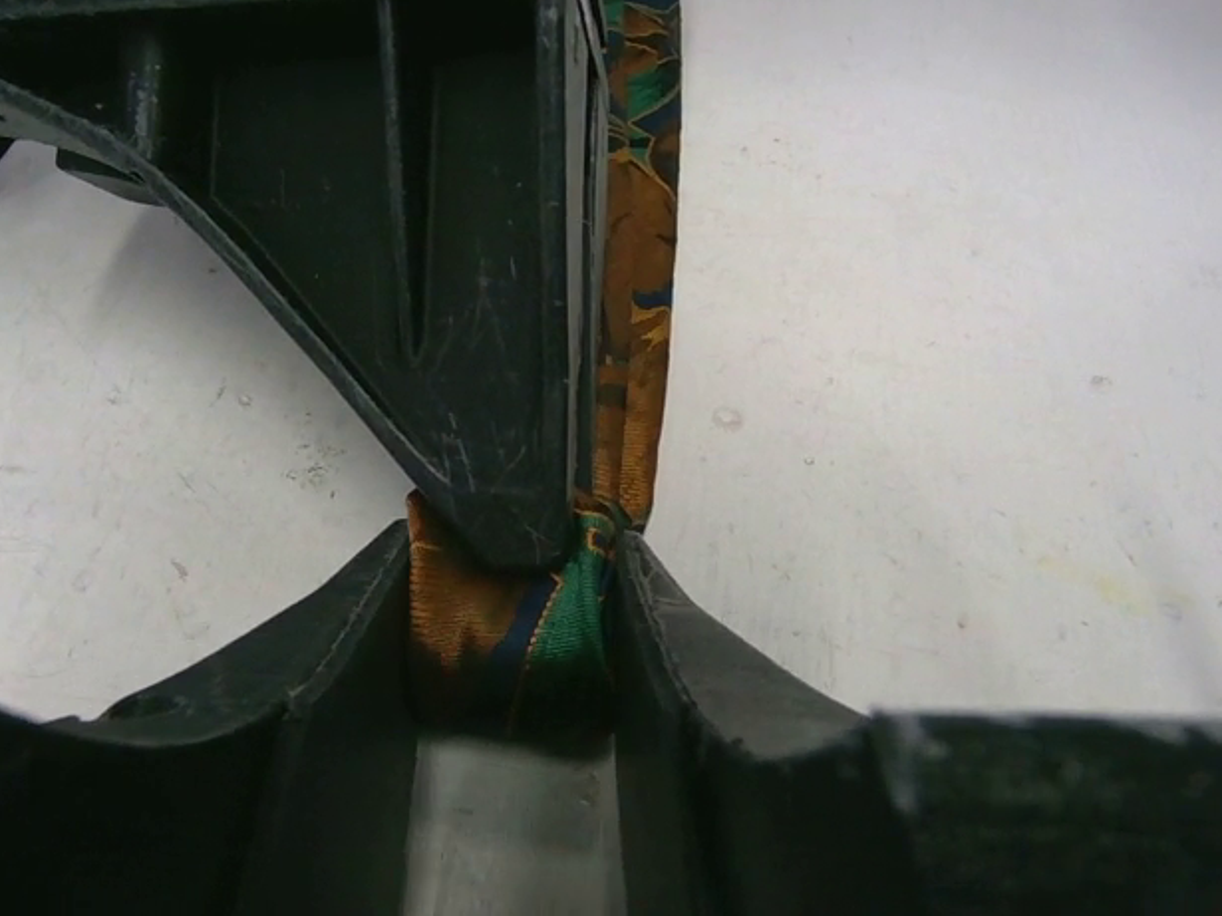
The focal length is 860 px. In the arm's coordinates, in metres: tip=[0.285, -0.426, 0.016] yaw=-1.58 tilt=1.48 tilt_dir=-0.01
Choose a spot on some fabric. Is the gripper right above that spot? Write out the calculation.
Fabric: pixel (507, 628)
Going straight down, the gripper lands at: (518, 547)
Gap right in the picture ≈ -0.002 m
Gap up in the picture ≈ -0.023 m
Picture right, in the arm's axes = (cos(yaw), sin(yaw)) = (cos(-1.58), sin(-1.58)) = (-0.009, -1.000)
Picture up, in the arm's axes = (-sin(yaw), cos(yaw)) = (1.000, -0.009)
Move = gap right * picture right + gap up * picture up = -0.002 * (-0.009, -1.000) + (-0.023) * (1.000, -0.009) = (-0.023, 0.002) m
New position = tip + move = (0.285, -0.426) + (-0.023, 0.002) = (0.262, -0.424) m
Length of the move = sqrt((-0.023)^2 + 0.002^2) = 0.023 m
Lined up (within 0.02 m)? 0.023 >= 0.02, so no
